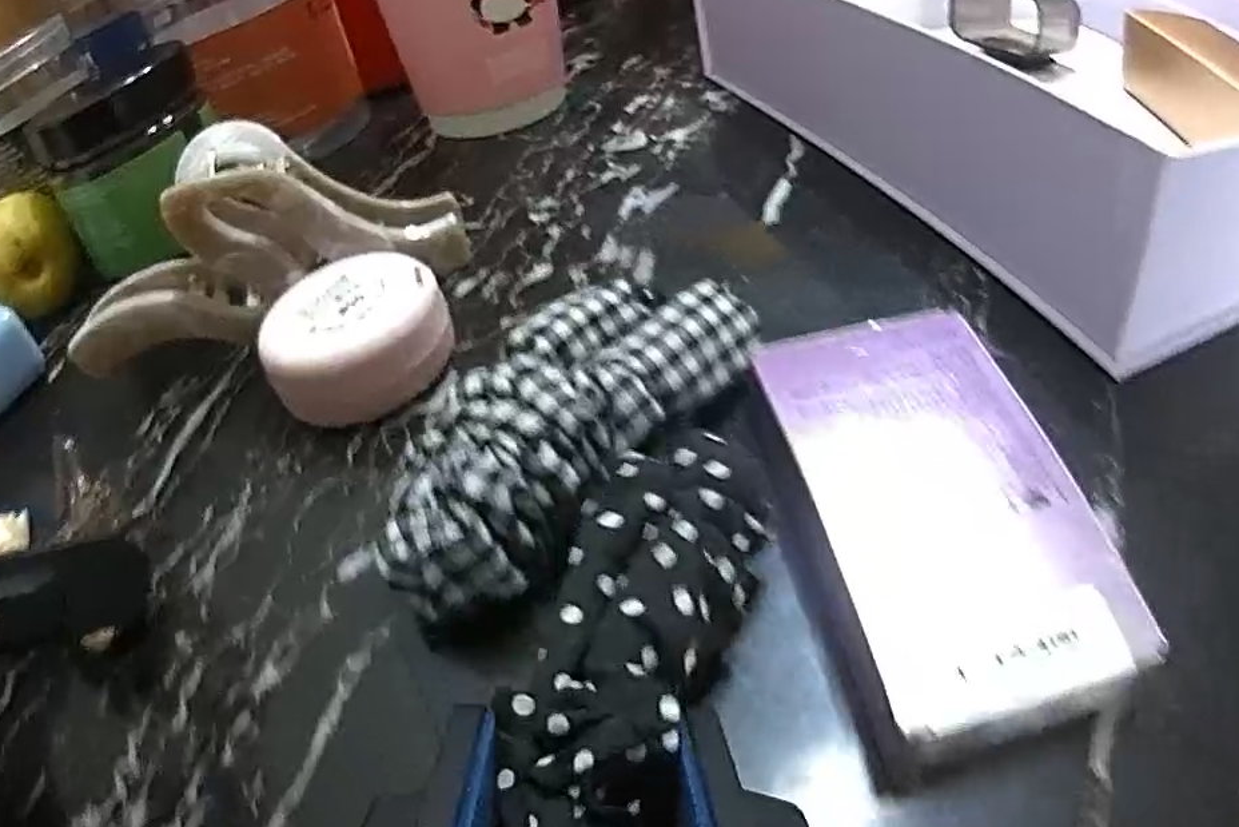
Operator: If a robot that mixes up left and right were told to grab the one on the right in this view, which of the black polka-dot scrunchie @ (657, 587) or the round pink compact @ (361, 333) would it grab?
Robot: The round pink compact.
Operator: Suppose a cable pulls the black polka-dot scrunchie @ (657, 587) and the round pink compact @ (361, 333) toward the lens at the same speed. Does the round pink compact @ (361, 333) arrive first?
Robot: No.
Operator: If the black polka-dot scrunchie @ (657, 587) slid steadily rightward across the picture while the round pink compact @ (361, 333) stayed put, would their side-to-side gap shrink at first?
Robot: No.
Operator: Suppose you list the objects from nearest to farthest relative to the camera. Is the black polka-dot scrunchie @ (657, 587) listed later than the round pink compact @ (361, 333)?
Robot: No.
